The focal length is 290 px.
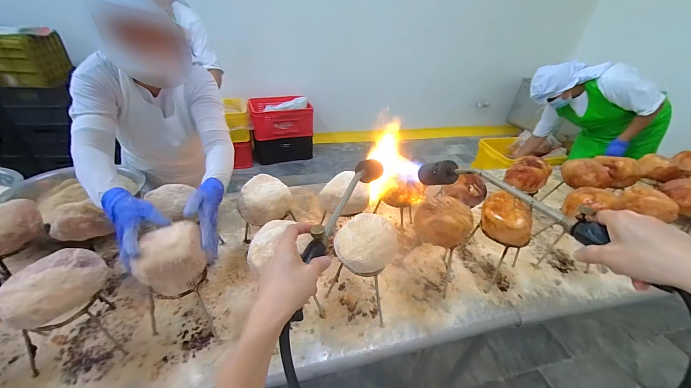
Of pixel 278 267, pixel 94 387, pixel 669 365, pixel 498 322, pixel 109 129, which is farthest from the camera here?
pixel 669 365

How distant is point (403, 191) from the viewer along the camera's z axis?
76.2 cm

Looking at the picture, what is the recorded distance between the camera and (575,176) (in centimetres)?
96.2

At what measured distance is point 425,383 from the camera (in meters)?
1.285

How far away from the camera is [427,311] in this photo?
72.1 cm

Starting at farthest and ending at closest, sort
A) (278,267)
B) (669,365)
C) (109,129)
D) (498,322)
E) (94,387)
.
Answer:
(669,365), (109,129), (498,322), (94,387), (278,267)

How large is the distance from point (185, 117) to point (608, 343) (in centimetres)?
233.5

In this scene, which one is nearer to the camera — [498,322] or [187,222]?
[187,222]

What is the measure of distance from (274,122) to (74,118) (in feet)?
6.831

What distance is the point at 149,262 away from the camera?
51.5cm

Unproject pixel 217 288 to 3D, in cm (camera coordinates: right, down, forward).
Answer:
(-33.6, 24.9, 76.7)

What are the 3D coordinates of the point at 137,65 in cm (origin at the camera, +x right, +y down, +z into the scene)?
(-56.2, -34.9, 79.0)

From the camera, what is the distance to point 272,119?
2708mm

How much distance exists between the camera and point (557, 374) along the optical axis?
1500 mm

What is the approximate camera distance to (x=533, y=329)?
1.460m

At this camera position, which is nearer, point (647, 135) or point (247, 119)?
point (647, 135)

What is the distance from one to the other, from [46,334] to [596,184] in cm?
152.5

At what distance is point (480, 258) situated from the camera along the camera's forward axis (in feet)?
2.914

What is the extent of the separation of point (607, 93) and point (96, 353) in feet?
8.461

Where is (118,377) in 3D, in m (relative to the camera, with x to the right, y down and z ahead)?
(-0.450, 0.363, 0.578)

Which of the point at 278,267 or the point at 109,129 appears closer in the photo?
the point at 278,267

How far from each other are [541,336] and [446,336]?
1140 millimetres

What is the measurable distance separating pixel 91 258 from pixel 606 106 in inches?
99.29
